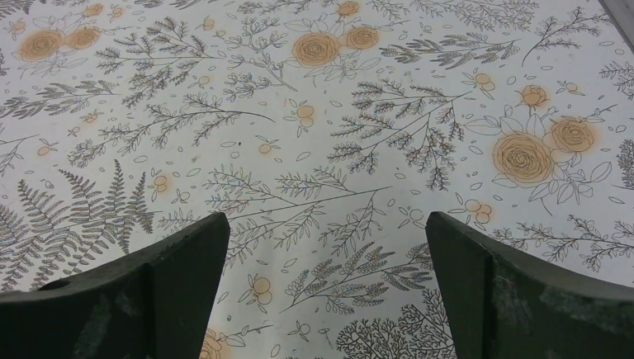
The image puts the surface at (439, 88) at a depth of twenty-seven centimetres.
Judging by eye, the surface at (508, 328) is eight centimetres from the camera.
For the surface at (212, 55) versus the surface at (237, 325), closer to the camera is the surface at (237, 325).
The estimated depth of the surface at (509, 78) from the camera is twenty-seven centimetres.
